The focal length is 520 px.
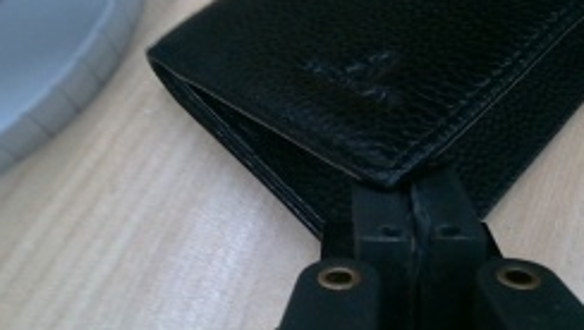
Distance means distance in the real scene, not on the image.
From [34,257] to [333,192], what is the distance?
0.080m

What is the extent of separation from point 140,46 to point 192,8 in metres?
0.020

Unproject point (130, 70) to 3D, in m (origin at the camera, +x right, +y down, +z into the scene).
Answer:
(-0.047, -0.028, 0.160)

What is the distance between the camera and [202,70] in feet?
0.382

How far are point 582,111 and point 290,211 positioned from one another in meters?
0.097

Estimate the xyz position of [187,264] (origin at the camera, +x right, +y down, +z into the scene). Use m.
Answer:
(-0.027, 0.026, 0.140)

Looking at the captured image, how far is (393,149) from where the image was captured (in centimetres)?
9.1

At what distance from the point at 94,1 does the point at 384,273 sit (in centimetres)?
11.9

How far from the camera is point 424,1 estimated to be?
119 mm

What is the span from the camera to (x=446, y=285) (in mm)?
77

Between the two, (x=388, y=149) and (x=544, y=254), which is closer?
(x=388, y=149)

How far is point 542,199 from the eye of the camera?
0.146 meters

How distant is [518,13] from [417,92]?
0.034 metres

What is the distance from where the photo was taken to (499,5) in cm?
11.3

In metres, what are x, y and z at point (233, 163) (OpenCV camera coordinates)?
(-0.016, 0.000, 0.150)

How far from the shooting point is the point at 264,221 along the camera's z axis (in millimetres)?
144

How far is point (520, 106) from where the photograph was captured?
142 mm

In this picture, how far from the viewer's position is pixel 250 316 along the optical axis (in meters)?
0.136

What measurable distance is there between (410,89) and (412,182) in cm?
2.0

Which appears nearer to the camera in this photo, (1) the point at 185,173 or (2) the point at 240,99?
(2) the point at 240,99

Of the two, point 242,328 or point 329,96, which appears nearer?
point 329,96
